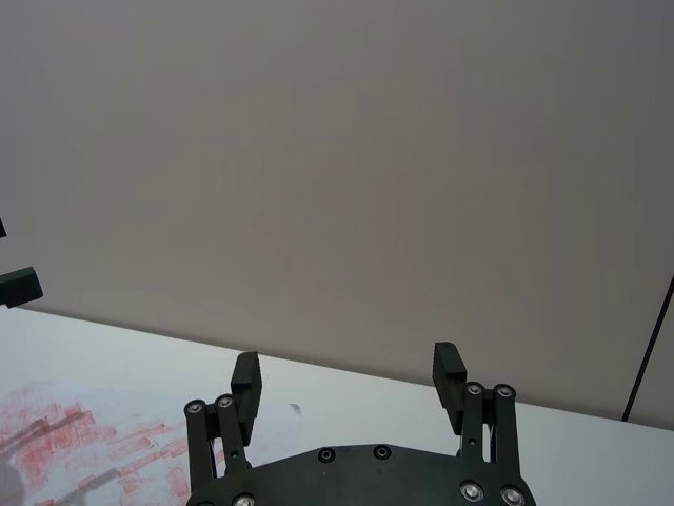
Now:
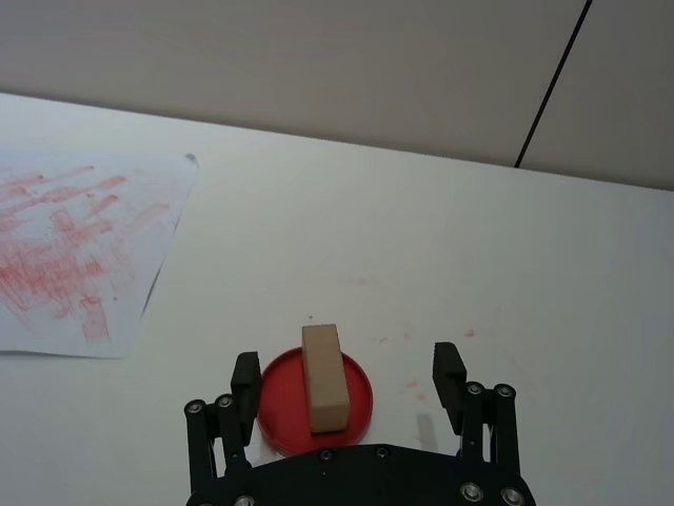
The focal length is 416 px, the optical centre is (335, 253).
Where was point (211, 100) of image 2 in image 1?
[313, 344]
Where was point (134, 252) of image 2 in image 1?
out of view
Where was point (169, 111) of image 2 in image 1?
[274, 350]
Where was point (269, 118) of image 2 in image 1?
[365, 362]
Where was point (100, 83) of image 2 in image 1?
[219, 326]
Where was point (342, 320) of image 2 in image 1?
out of view
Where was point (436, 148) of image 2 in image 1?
[532, 397]
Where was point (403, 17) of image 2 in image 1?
[495, 289]
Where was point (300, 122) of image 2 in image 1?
[394, 367]
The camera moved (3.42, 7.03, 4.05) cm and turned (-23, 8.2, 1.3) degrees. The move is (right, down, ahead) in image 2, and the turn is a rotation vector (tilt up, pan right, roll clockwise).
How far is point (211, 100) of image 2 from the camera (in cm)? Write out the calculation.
Same point in image 1: (313, 344)
Lens distortion: small
Corrected for the turn = (313, 344) rotated by (23, -8.2, -1.3) degrees = (252, 176)
Parallax in y = 176 - 100 = 76 px
Pixels from centre = 176 - 253 = -77 px
Depth = (focal length * move down - pixels from centre * move ahead) / parallax = (416 * 7.03 - (-77) * 4.05) / 76 = (2924.48 - (-311.85)) / 76 = 3236.33 / 76 = 42.6 cm
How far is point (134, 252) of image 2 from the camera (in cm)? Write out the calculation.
Same point in image 1: out of view, so can't triangulate
Depth ≈ 29.7 cm
